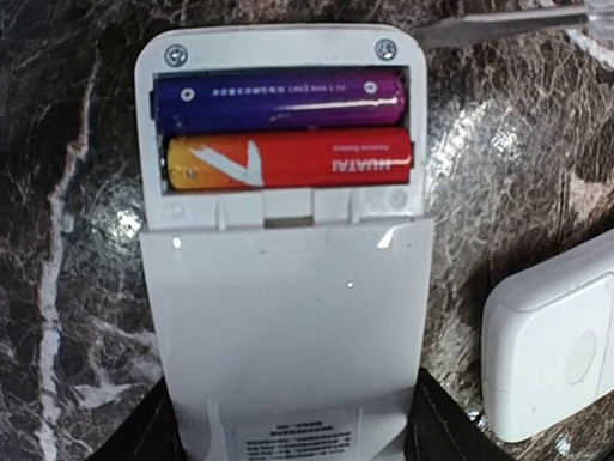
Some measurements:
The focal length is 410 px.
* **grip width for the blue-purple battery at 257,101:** 0.4 in
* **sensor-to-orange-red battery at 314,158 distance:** 2.8 in
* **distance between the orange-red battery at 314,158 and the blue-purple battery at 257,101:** 0.5 in
